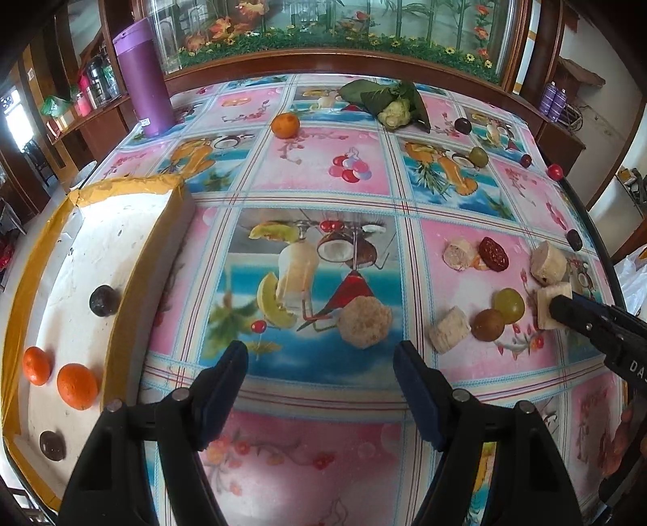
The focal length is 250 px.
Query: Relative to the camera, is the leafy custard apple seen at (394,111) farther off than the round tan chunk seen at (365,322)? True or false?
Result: True.
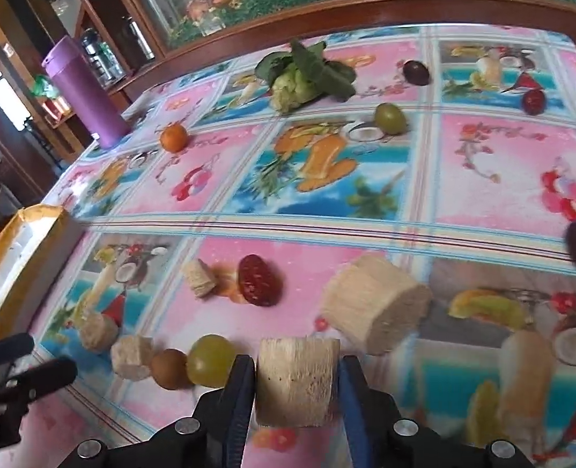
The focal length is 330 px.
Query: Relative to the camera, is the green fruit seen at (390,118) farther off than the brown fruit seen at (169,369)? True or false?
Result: True.
